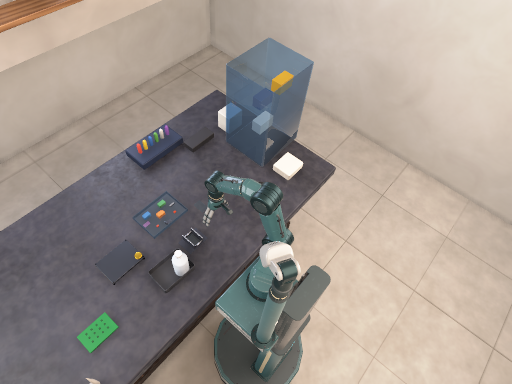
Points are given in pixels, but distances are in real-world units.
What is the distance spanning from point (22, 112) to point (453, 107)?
3412 mm

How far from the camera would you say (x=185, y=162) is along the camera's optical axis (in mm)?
2079

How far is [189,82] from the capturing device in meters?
3.777

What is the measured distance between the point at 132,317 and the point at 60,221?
64.5 centimetres

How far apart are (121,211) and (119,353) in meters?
0.697

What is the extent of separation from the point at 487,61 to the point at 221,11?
2556 millimetres

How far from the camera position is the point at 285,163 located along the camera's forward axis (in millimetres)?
2065

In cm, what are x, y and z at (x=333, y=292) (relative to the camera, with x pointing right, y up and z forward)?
(55.9, -72.5, 258.0)

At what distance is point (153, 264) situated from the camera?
1.711 meters

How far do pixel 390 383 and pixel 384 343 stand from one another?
9.40 inches

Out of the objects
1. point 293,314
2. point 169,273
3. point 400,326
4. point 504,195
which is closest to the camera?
point 293,314

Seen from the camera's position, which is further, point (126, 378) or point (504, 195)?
point (504, 195)

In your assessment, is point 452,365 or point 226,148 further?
point 452,365

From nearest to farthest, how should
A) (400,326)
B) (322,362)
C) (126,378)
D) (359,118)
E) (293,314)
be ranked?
(293,314)
(126,378)
(322,362)
(400,326)
(359,118)

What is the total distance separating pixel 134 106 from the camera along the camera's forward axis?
3.513m

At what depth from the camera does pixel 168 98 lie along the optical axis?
11.855 feet

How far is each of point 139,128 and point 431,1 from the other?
2.554 metres

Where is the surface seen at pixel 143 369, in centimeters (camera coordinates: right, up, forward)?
(-46.0, -72.6, 146.4)

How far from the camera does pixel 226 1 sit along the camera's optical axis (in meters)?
3.623

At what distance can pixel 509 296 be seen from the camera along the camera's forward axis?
2662 millimetres

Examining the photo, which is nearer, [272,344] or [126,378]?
[272,344]

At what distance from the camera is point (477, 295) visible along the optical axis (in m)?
2.648

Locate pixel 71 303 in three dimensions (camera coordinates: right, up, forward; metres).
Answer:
(-0.815, -0.492, 1.580)
